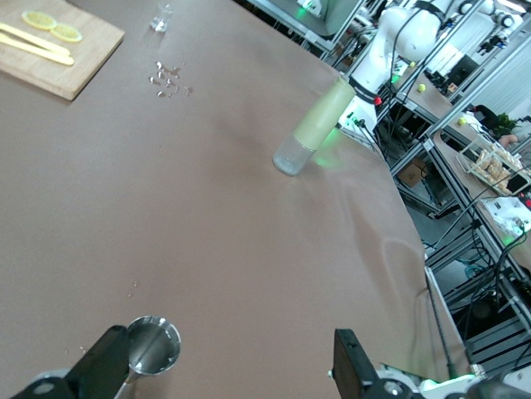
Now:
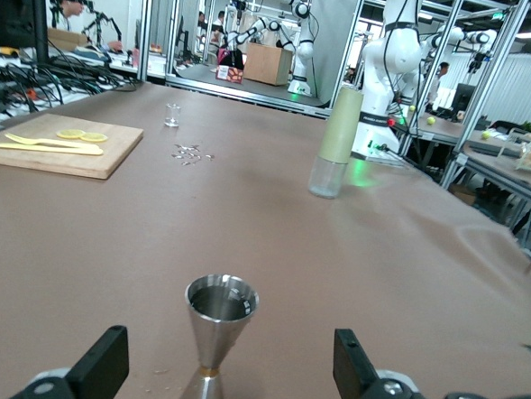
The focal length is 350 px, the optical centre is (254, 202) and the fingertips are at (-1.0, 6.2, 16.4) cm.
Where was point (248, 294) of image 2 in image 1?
[176, 339]
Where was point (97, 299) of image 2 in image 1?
[43, 264]
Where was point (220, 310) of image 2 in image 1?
[150, 345]
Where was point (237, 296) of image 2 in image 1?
[167, 338]
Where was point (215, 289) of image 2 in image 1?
[151, 326]
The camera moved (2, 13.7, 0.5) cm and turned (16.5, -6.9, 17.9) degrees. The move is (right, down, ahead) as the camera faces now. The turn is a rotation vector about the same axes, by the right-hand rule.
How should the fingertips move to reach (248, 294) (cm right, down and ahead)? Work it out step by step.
Same point in image 1: (176, 339)
Lens distortion: small
With the camera's turn undone = (176, 339) rotated by (-16.5, 6.9, -17.9) degrees = (279, 485)
Parallax in y = 485 − 294 = 191 px
Pixels from centre = 485 − 202 = 283 px
Depth = (focal length × move down − pixels from centre × move ahead) ÷ parallax = (350 × 13.7 − 283 × 0.5) ÷ 191 = (4795 − 141.5) ÷ 191 = 4653.5 ÷ 191 = 24.4 cm
Right of the camera = (x − centre x) × depth ÷ focal length = (248 − 254) × 24.4 ÷ 350 = -0.4 cm
Down from the camera = (y − centre y) × depth ÷ focal length = (294 − 202) × 24.4 ÷ 350 = 6.4 cm
From the fingertips = (right, down, depth) − fingertips = (-0.4, 6.4, 24.4) − (-1.0, 6.2, 16.4) = (0.6, 0.2, 8.0) cm
Between the fingers? no
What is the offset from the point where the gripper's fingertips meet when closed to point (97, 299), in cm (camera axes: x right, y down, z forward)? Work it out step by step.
Same point in image 1: (43, 264)
Lens distortion: small
With the camera's turn undone = (43, 264) rotated by (-16.5, 6.9, -17.9) degrees = (121, 430)
Parallax in y = 430 − 299 = 131 px
Pixels from centre = 430 − 202 = 228 px
Depth = (focal length × move down − pixels from centre × move ahead) ÷ parallax = (350 × 13.7 − 228 × 0.5) ÷ 131 = (4795 − 114) ÷ 131 = 4681 ÷ 131 = 35.7 cm
Right of the camera ≈ -16.2 cm
Down from the camera ≈ 10.0 cm
From the fingertips = (right, down, depth) − fingertips = (-16.2, 10.0, 35.7) − (-1.0, 6.2, 16.4) = (-15.2, 3.8, 19.3) cm
Between the fingers? no
